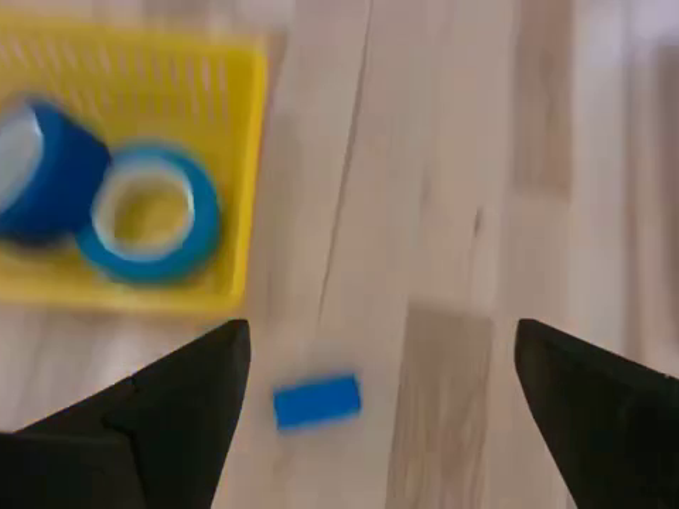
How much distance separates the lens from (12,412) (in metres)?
0.193

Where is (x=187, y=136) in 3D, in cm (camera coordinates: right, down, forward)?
(-7.6, -5.9, 23.0)

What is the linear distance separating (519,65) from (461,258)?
0.134 metres

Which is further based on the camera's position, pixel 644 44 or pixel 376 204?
pixel 644 44

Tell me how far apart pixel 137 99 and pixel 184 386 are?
0.187 meters

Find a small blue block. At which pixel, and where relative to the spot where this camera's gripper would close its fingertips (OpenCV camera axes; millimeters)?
(317, 400), offset (-20, 42, 85)

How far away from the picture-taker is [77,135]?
0.184m

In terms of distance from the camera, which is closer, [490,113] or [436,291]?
[436,291]

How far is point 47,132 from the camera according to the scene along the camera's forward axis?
0.582ft

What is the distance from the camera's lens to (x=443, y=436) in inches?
8.56

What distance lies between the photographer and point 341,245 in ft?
0.770

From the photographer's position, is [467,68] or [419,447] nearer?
[419,447]

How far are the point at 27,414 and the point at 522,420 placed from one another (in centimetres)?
22.6

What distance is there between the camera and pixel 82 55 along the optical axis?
195 mm

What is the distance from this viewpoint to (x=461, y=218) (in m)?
0.249

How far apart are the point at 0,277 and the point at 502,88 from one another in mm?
283

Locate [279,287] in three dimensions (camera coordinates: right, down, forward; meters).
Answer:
(-0.029, 0.016, 0.224)

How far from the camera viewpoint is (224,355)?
3.44 inches
